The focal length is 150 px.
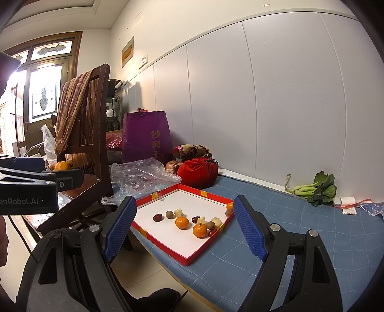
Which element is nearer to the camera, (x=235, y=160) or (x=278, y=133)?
(x=278, y=133)

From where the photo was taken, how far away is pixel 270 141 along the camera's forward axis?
1.721ft

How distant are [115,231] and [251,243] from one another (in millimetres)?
87

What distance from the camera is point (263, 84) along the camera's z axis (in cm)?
48.1

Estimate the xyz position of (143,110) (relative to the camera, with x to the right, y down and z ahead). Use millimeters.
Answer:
(-359, -409, 1218)

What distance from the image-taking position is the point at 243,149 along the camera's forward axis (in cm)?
63.2

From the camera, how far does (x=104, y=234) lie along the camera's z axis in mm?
68

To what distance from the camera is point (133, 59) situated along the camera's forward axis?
1269 mm

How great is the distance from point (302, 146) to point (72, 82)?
106.5 cm

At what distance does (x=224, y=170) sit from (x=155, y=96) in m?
0.782

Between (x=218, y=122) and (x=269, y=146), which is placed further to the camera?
(x=218, y=122)

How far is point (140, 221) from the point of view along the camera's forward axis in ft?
1.252

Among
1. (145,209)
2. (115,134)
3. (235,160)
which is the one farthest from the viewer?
(115,134)

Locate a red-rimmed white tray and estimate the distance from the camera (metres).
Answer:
(204, 192), 0.509 metres

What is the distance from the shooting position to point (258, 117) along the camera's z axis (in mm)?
540

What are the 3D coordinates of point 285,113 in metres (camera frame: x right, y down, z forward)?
(0.385, -0.163, 0.446)

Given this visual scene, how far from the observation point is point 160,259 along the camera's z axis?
0.911 feet

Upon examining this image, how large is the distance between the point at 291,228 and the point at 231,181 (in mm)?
345
